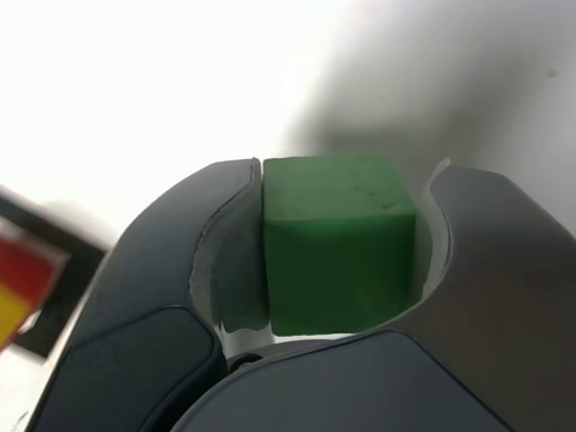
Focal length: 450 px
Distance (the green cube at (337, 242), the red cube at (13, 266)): 19.1 centimeters
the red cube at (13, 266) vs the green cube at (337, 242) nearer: The green cube
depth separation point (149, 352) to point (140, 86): 13.2 centimeters
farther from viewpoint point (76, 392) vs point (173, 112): Point (173, 112)
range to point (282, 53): 19.4 centimeters
